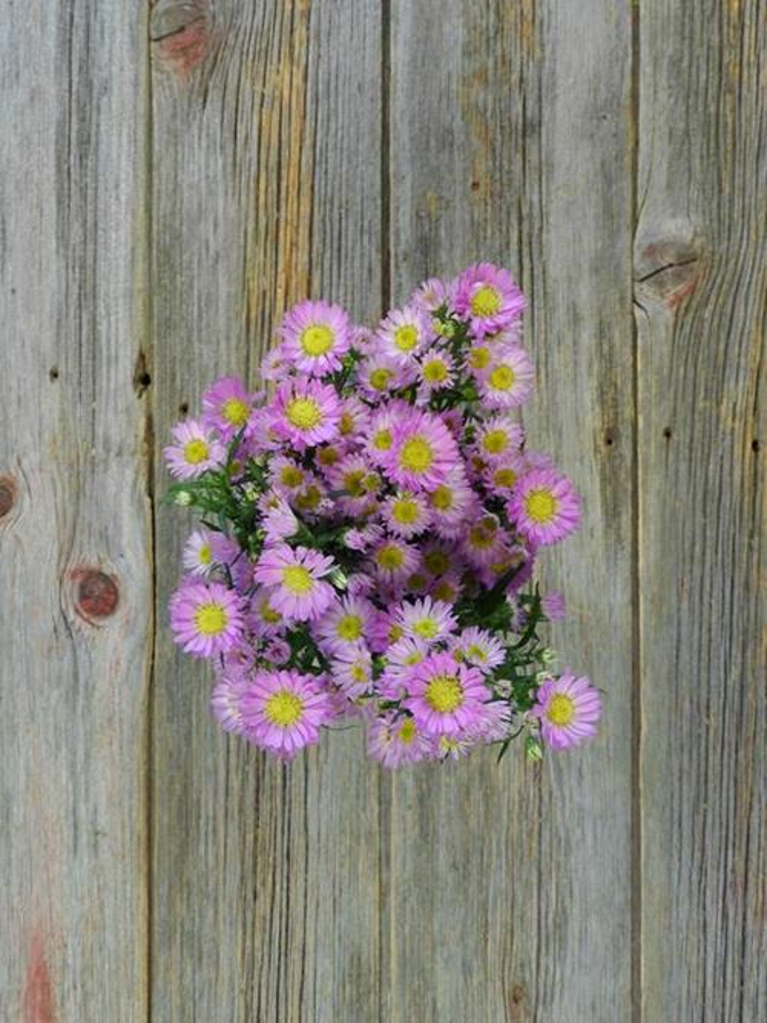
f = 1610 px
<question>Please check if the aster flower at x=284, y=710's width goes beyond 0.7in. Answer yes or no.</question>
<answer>Yes.</answer>
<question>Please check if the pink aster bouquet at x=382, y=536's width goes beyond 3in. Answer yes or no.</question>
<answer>Yes.</answer>
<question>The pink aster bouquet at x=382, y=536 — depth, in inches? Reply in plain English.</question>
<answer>In this image, the depth of the pink aster bouquet at x=382, y=536 is roughly 22.2in.</answer>
